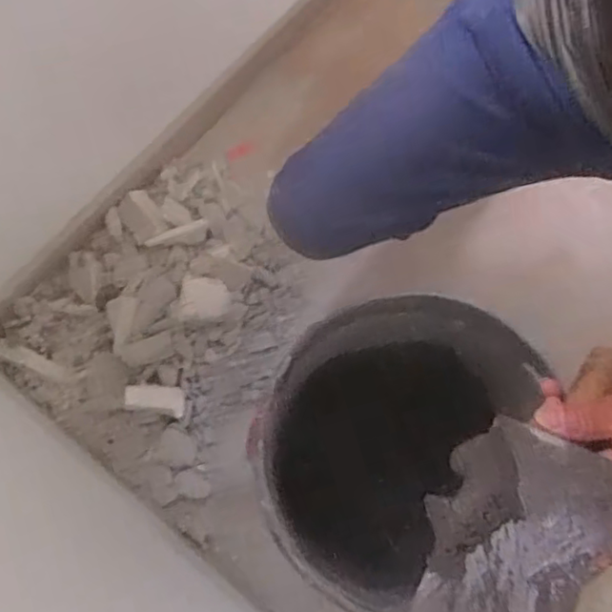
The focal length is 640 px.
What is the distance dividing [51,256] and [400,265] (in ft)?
1.82

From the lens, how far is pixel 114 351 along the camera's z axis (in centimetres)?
93.5

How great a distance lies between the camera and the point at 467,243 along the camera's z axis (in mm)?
1057

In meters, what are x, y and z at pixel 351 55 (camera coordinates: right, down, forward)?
(0.079, -0.438, 1.116)

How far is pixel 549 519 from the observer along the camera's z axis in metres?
0.36

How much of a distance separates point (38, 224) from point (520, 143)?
26.14 inches

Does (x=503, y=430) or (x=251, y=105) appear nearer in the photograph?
(x=503, y=430)

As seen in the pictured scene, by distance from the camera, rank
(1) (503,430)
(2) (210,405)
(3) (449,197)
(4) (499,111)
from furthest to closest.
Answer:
1. (2) (210,405)
2. (3) (449,197)
3. (4) (499,111)
4. (1) (503,430)

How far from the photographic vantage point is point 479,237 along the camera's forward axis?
105.6 centimetres

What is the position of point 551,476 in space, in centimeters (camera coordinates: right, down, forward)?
(14.4, 10.0, 37.4)

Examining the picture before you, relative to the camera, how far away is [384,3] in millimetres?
1101

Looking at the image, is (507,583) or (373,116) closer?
(507,583)

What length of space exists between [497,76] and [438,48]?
6.5cm

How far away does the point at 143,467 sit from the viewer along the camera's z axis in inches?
36.86

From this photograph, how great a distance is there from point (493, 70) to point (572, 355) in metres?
0.60

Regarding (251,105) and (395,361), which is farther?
(251,105)

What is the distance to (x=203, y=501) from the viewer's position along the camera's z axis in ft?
3.00

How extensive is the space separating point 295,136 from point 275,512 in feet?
2.35

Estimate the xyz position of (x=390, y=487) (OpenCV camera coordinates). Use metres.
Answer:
(0.096, 0.206, 0.723)

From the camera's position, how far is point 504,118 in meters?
0.56

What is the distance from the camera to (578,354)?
1.01 m

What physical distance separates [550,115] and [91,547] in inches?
26.23

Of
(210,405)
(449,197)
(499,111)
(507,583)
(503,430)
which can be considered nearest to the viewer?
(507,583)
